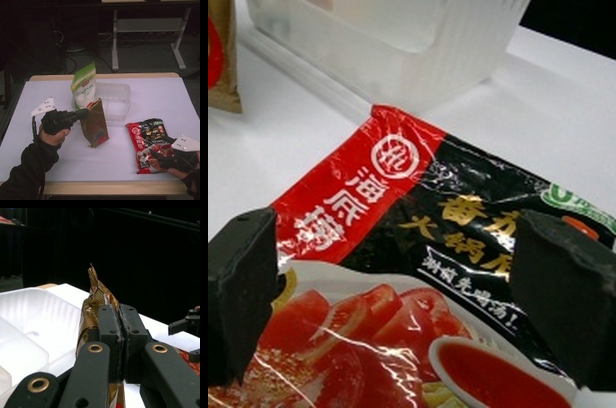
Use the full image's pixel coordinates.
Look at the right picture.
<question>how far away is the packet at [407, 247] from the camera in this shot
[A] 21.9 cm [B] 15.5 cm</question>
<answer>[B] 15.5 cm</answer>
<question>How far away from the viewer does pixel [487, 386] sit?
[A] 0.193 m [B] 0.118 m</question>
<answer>[B] 0.118 m</answer>
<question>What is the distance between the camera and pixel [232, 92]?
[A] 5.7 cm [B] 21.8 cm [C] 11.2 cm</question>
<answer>[B] 21.8 cm</answer>
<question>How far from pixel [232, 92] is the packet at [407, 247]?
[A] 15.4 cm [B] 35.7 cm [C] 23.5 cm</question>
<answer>[A] 15.4 cm</answer>
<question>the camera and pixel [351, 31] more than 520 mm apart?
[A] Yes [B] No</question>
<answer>[B] No</answer>
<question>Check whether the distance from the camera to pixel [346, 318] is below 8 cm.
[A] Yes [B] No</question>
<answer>[B] No</answer>
